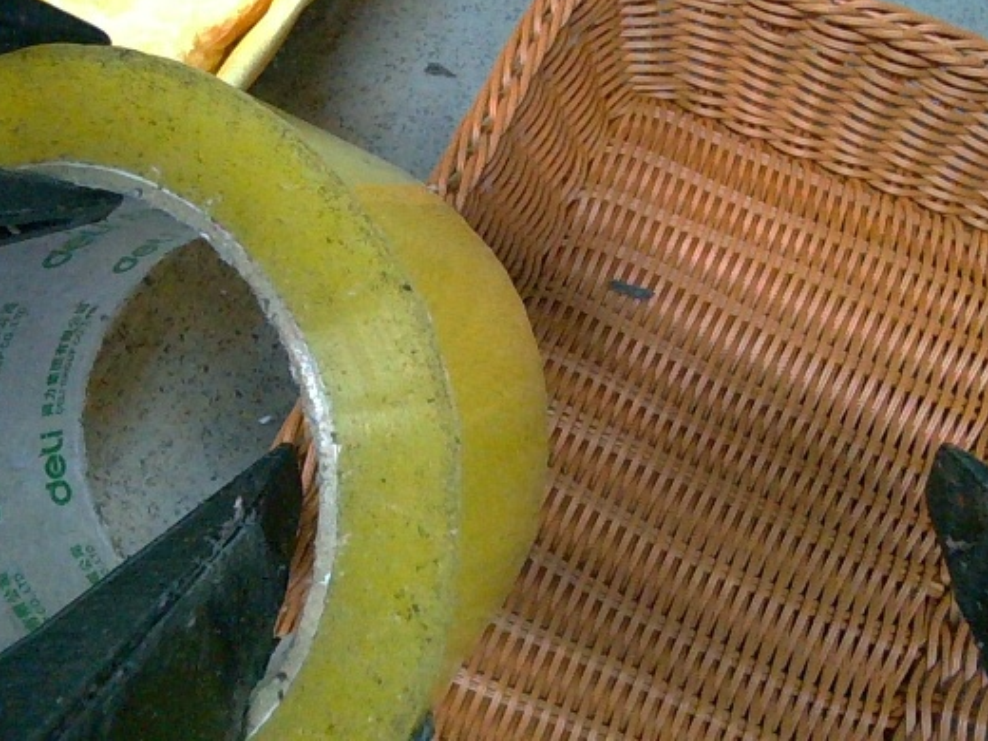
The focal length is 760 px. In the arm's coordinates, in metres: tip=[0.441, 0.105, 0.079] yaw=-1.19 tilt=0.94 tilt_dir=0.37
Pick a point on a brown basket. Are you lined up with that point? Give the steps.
Brown basket: at (817, 238)
Going straight down, the gripper lands at: (548, 560)
Gap right in the picture ≈ 0.100 m
Gap up in the picture ≈ 0.116 m
Picture right, in the arm's axes = (cos(yaw), sin(yaw)) = (cos(-1.19), sin(-1.19)) = (0.372, -0.928)
Picture up, in the arm's axes = (-sin(yaw), cos(yaw)) = (0.928, 0.372)
Move = gap right · picture right + gap up · picture up = 0.100 · (0.372, -0.928) + 0.116 · (0.928, 0.372) = (0.145, -0.050) m
Goal = tip + move = (0.441, 0.105) + (0.145, -0.050) = (0.586, 0.055) m
Length of the move = √(0.145² + (-0.050)²) = 0.153 m
Lined up (within 0.02 m)? 0.153 ≥ 0.02, so no
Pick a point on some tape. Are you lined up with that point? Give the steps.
Tape: at (396, 314)
Going straight down, the gripper lands at: (548, 560)
Gap right in the picture ≈ -0.025 m
Gap up in the picture ≈ 0.013 m
Picture right, in the arm's axes = (cos(yaw), sin(yaw)) = (cos(-1.19), sin(-1.19)) = (0.372, -0.928)
Picture up, in the arm's axes = (-sin(yaw), cos(yaw)) = (0.928, 0.372)
Move = gap right · picture right + gap up · picture up = -0.025 · (0.372, -0.928) + 0.013 · (0.928, 0.372) = (0.003, 0.028) m
Goal = tip + move = (0.441, 0.105) + (0.003, 0.028) = (0.444, 0.133) m
Length of the move = √(0.003² + 0.028²) = 0.028 m
Lined up (within 0.02 m)? 0.028 ≥ 0.02, so no
